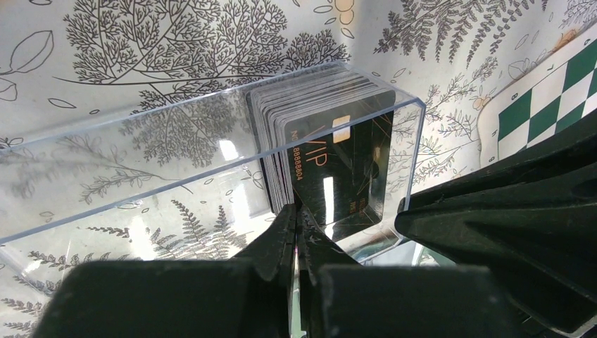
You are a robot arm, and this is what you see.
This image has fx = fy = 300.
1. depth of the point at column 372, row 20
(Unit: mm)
Estimated at 160 mm.
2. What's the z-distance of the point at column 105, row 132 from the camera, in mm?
It's roughly 136 mm from the lens.
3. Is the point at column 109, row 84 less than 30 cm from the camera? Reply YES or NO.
YES
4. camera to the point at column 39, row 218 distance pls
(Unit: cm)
Looks like 14.5 cm.
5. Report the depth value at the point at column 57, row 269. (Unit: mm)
The camera is 164 mm from the point at column 57, row 269.
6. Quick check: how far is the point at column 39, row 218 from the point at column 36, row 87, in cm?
Somewhere around 6.6 cm.
